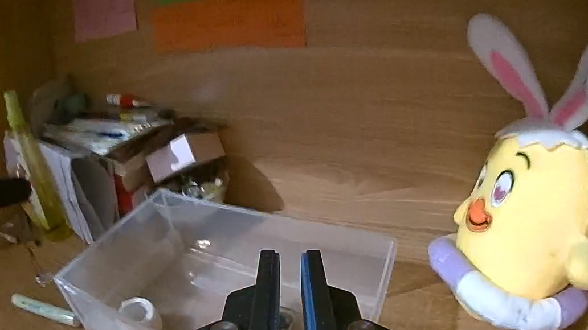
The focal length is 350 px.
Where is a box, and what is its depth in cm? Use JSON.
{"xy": [191, 150], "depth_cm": 39.4}
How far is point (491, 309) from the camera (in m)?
0.207
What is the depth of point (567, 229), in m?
0.186
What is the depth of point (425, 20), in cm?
29.8
